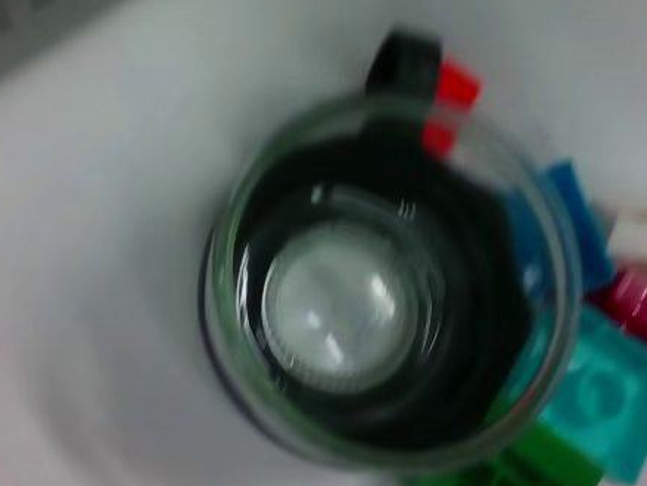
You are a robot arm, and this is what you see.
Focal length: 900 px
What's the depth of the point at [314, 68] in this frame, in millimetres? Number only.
228
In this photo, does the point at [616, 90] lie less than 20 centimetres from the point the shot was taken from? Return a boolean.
false
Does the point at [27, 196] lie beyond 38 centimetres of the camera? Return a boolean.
false
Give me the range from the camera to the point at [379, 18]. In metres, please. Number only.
0.235
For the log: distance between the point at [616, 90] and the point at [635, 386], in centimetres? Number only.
8.0
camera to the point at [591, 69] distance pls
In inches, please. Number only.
9.8
